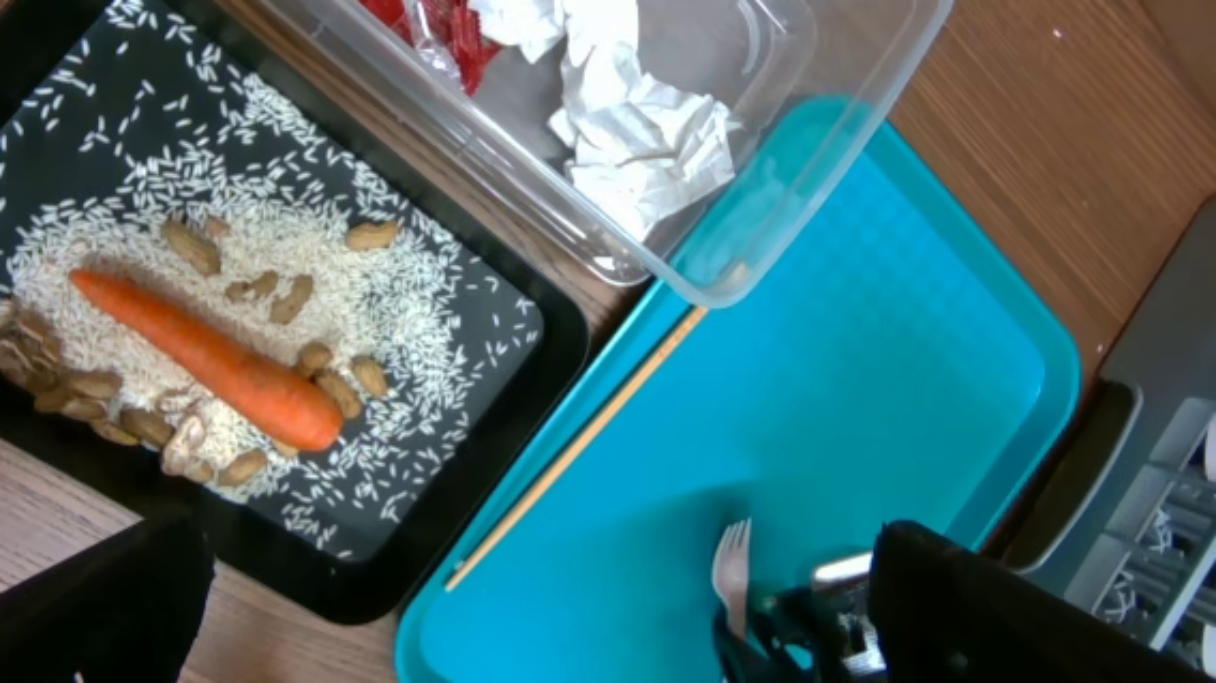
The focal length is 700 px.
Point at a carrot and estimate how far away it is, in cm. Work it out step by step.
Position in the image: (275, 397)
Edges: (98, 272), (333, 440)
Apparent span = sqrt((333 - 98)**2 + (440 - 272)**2) = 289 px
Real span ~ 12.5 cm
Distance from the camera = focal length * real span / apparent span = 700 * 12.5 / 289 = 30.3 cm
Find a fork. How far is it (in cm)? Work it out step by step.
Position in the image: (733, 553)
Edges: (729, 627), (732, 525)
Apparent span = sqrt((732 - 729)**2 + (627 - 525)**2) = 102 px
Real span ~ 6.4 cm
Distance from the camera = focal length * real span / apparent span = 700 * 6.4 / 102 = 43.9 cm
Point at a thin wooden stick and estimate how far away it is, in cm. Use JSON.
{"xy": [489, 544], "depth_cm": 37.2}
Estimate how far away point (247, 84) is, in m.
0.312
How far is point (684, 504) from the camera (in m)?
0.407
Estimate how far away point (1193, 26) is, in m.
0.461
